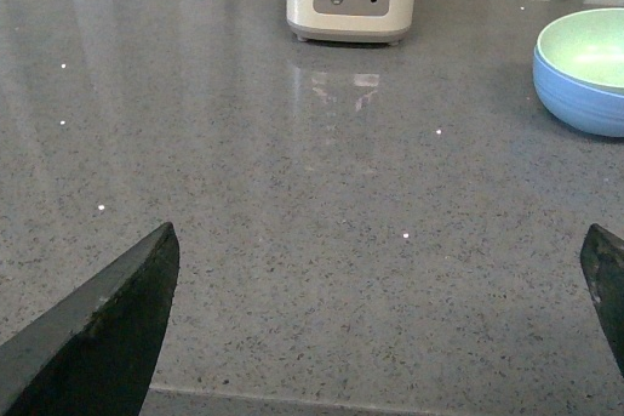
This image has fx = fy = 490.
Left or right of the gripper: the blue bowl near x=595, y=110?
right
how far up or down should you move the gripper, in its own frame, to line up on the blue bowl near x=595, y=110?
down: 101 millimetres
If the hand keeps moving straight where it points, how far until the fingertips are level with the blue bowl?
~262 millimetres
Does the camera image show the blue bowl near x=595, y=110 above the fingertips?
yes
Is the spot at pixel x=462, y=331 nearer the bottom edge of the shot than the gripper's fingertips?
yes
